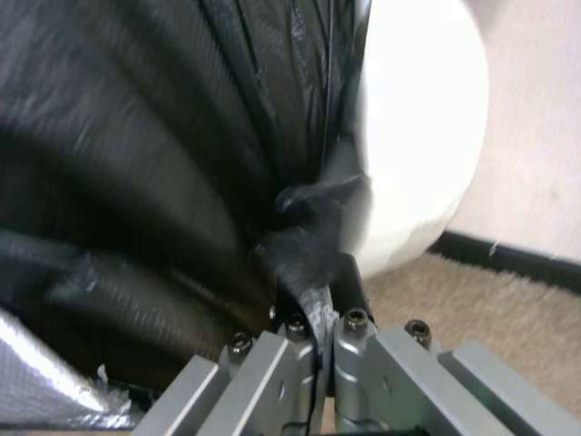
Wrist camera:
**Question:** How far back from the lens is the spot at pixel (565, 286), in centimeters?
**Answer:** Roughly 47.9 cm.

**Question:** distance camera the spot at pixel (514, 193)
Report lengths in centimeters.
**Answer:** Roughly 46.0 cm.

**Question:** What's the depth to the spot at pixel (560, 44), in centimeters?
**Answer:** Roughly 32.8 cm.

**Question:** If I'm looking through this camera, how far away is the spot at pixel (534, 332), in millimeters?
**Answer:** Roughly 461 mm.

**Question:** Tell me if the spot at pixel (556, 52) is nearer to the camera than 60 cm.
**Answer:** Yes.

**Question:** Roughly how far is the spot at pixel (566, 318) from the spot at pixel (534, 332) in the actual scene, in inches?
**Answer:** Roughly 2.0 in.

